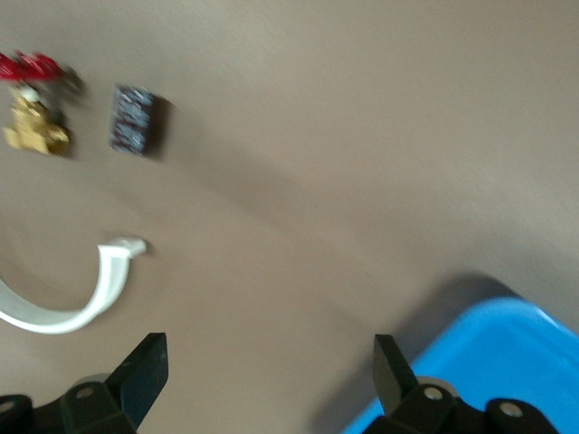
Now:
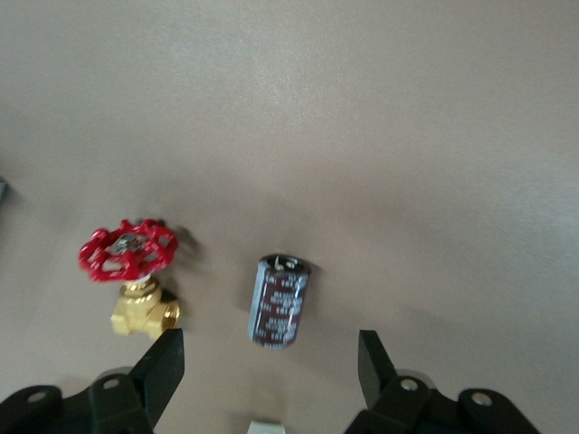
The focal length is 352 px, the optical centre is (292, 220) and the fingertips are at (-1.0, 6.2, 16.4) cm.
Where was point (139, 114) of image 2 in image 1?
out of view
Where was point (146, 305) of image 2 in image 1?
[32, 119]
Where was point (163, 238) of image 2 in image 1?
[48, 65]
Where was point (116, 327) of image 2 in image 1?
[10, 140]
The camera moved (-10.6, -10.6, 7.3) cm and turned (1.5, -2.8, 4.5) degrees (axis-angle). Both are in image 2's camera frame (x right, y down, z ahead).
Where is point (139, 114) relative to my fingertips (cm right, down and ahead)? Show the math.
In image 1: out of view, so can't triangulate
Depth: about 20.6 cm
Right of the camera = (x - centre x) * depth / focal length = (139 - 292) * 20.6 / 352 = -9.0 cm
Down from the camera = (y - centre y) * depth / focal length = (114 - 220) * 20.6 / 352 = -6.2 cm
From the fingertips = (right, down, depth) - fingertips = (-9.0, -6.2, 20.6) - (-1.0, 6.2, 16.4) = (-8.0, -12.4, 4.2) cm
Would the fingertips close on that exact spot? no
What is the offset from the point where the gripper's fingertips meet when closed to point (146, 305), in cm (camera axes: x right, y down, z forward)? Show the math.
In image 1: (32, 119)
Lens distortion: small
With the camera's turn undone = (32, 119) rotated by (-1.5, 2.8, -4.5) degrees = (53, 151)
Disparity in y = 151 - 305 = -154 px
Pixels from centre = 151 - 220 = -69 px
Depth = (focal length * move down - pixels from centre * move ahead) / disparity = (352 * (-10.6) - (-69) * 7.3) / (-154) = (-3731.2 - (-503.7)) / (-154) = -3227.5 / (-154) = 21.0 cm
Right of the camera = (x - centre x) * depth / focal length = (146 - 292) * 21.0 / 352 = -8.7 cm
Down from the camera = (y - centre y) * depth / focal length = (305 - 220) * 21.0 / 352 = 5.1 cm
From the fingertips = (right, down, depth) - fingertips = (-8.7, 5.1, 21.0) - (-1.0, 6.2, 16.4) = (-7.7, -1.1, 4.6) cm
Would the fingertips close on that exact spot? no
